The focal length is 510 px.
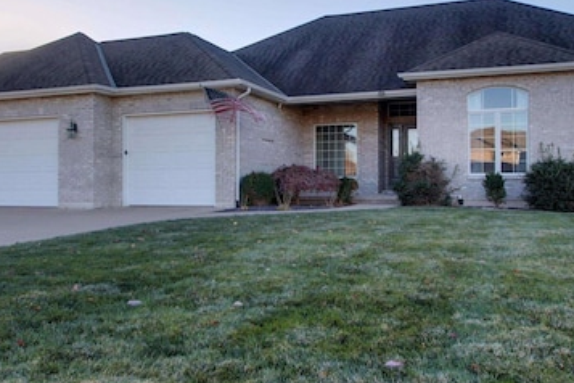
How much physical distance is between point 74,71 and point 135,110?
6.95 ft

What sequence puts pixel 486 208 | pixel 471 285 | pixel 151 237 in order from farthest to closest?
1. pixel 486 208
2. pixel 151 237
3. pixel 471 285

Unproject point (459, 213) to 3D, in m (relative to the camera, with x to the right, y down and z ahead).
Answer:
(3.50, 0.42, 10.39)

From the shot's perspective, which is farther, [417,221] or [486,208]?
[486,208]

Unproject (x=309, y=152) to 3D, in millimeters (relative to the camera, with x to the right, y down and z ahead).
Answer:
(770, -1348, 17120)

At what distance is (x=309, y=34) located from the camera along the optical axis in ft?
61.9

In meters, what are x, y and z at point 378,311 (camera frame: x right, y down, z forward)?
(0.70, 0.89, 3.95)

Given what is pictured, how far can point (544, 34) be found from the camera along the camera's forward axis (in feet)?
49.4

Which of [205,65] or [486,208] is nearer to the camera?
[486,208]

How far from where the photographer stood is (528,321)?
367 centimetres

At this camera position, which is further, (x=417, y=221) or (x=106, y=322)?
(x=417, y=221)

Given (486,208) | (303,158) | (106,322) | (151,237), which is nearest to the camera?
(106,322)

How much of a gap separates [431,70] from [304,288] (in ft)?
33.4

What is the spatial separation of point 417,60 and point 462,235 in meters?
9.79

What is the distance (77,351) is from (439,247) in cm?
448

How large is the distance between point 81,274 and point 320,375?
134 inches

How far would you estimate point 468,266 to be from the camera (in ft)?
17.6

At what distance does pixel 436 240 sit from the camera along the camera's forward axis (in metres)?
6.89

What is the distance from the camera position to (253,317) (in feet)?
12.8

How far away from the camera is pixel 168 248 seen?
22.4 feet

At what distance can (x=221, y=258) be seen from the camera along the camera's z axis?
20.1 feet

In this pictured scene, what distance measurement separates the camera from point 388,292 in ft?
14.6

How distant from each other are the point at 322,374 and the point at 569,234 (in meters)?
6.14
